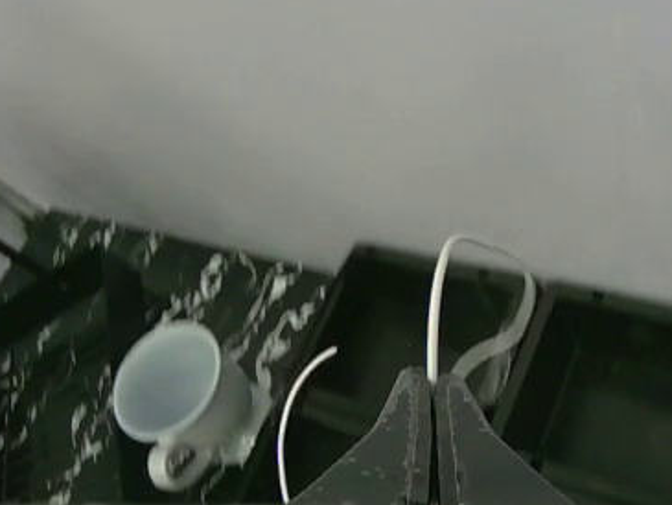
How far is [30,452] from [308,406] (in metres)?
0.327

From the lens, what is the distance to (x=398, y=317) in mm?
568

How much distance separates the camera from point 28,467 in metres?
0.660

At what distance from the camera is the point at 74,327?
0.731 meters

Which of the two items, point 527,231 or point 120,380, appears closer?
point 527,231

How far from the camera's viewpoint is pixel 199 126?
48.7 cm

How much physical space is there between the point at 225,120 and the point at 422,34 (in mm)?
185

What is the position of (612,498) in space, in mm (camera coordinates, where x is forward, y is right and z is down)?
(359, 146, 130)

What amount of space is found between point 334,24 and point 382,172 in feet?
0.375

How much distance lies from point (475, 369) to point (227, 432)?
0.184 meters

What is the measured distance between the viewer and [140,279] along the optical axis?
696mm

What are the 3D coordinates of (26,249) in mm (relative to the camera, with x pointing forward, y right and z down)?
(835, -331, -1)

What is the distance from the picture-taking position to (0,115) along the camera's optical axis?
0.639m

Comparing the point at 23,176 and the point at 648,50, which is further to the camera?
the point at 23,176

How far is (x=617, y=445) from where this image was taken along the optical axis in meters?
0.444

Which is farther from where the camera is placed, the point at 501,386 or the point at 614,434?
the point at 614,434

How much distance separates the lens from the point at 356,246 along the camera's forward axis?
1.744ft
